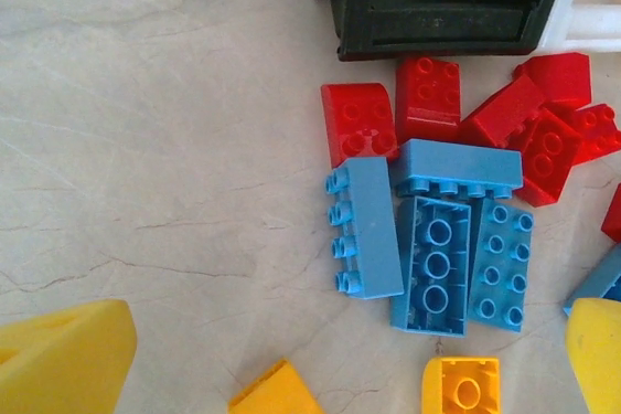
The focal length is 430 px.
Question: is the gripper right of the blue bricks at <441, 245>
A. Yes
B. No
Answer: B

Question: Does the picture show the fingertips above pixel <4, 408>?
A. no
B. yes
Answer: B

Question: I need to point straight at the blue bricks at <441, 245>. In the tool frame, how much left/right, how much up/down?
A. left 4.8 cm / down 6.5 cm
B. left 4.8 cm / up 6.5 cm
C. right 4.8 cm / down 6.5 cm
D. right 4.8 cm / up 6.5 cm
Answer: C

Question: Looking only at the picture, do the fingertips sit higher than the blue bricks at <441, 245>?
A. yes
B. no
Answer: B

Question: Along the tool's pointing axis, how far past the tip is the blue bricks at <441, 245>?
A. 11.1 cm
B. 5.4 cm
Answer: A

